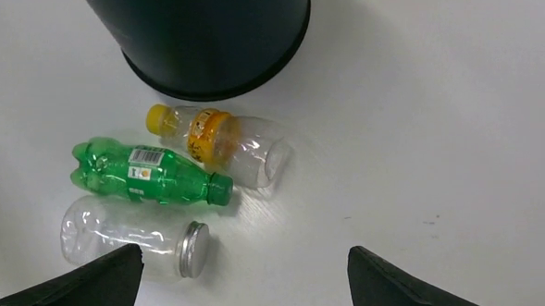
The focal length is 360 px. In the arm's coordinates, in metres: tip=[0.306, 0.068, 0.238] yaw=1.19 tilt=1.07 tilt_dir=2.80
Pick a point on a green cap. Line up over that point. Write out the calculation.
Green cap: at (221, 184)
Spot straight below the gripper: (268, 269)
Error right in the picture ≈ -0.043 m
Error up in the picture ≈ 0.079 m
Picture right, in the arm's axes = (cos(yaw), sin(yaw)) = (cos(1.19), sin(1.19)) = (0.372, 0.928)
Picture up, in the arm's axes = (-sin(yaw), cos(yaw)) = (-0.928, 0.372)
Move = error right × picture right + error up × picture up = -0.043 × (0.372, 0.928) + 0.079 × (-0.928, 0.372) = (-0.089, -0.011) m
New position = tip + move = (0.306, 0.068) + (-0.089, -0.011) = (0.217, 0.057) m
Length of the move = √((-0.089)² + (-0.011)²) = 0.090 m
Lined up before moving (within 0.02 m)? 0.090 ≥ 0.02, so no
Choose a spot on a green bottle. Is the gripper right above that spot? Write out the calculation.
Green bottle: at (141, 172)
Spot straight below the gripper: (268, 269)
Error right in the picture ≈ -0.116 m
Error up in the picture ≈ 0.086 m
Picture right, in the arm's axes = (cos(yaw), sin(yaw)) = (cos(1.19), sin(1.19)) = (0.372, 0.928)
Picture up, in the arm's axes = (-sin(yaw), cos(yaw)) = (-0.928, 0.372)
Move = error right × picture right + error up × picture up = -0.116 × (0.372, 0.928) + 0.086 × (-0.928, 0.372) = (-0.123, -0.076) m
New position = tip + move = (0.306, 0.068) + (-0.123, -0.076) = (0.183, -0.008) m
Length of the move = √((-0.123)² + (-0.076)²) = 0.145 m
Lined up (within 0.02 m)? 0.145 ≥ 0.02, so no
